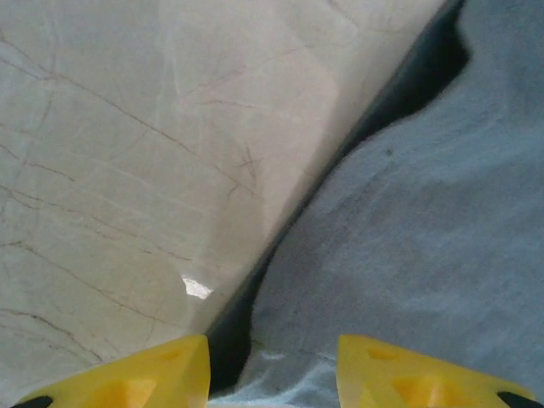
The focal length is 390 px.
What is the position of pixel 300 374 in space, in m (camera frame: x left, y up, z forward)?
(-0.009, -0.053, 0.118)

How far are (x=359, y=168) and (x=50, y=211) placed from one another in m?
0.07

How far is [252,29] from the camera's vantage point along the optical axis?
76 millimetres

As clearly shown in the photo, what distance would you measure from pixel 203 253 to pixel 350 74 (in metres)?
0.06

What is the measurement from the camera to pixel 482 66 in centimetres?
10.7

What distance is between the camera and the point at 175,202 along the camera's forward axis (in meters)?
0.08

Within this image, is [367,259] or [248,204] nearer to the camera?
[248,204]

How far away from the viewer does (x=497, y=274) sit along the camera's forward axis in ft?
0.49

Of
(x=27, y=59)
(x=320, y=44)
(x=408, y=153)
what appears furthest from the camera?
(x=408, y=153)

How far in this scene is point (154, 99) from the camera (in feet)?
0.24

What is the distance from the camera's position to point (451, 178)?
0.398 feet

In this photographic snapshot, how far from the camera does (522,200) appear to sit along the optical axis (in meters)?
0.14

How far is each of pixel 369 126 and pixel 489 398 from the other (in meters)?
0.06

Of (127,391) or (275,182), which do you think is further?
(275,182)

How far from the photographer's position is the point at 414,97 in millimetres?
101

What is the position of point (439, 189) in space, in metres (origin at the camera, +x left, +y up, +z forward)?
(-0.053, 0.004, 0.121)

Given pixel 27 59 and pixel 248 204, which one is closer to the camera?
pixel 27 59

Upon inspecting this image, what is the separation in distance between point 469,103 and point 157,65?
86 millimetres

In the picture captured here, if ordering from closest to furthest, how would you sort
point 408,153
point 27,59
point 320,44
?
point 27,59
point 320,44
point 408,153

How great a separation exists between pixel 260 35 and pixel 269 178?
0.102 ft

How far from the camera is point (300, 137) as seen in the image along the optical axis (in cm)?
9.1

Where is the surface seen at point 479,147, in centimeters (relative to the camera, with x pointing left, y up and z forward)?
(-6.4, 1.7, 11.9)
